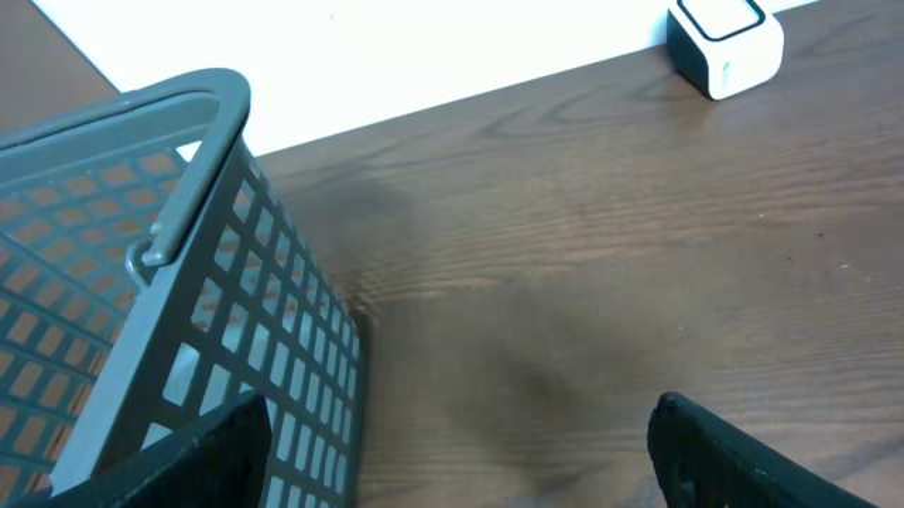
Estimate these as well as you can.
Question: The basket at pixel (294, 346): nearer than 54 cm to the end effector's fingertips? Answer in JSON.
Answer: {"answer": true}

